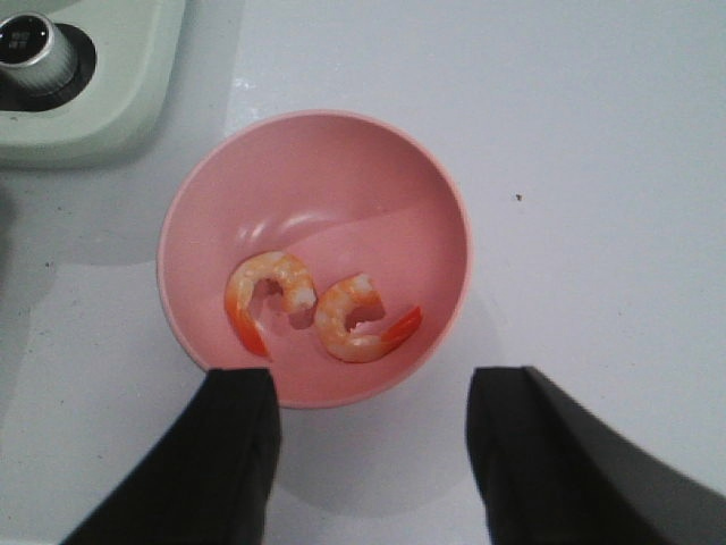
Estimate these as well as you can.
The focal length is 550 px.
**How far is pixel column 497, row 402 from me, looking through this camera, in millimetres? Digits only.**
98

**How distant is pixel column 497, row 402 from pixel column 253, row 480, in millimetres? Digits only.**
43

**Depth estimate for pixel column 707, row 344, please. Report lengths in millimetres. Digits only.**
269

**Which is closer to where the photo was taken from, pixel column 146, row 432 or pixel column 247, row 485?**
pixel column 247, row 485

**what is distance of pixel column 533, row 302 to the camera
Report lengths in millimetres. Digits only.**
280

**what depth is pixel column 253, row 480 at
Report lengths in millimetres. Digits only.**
87

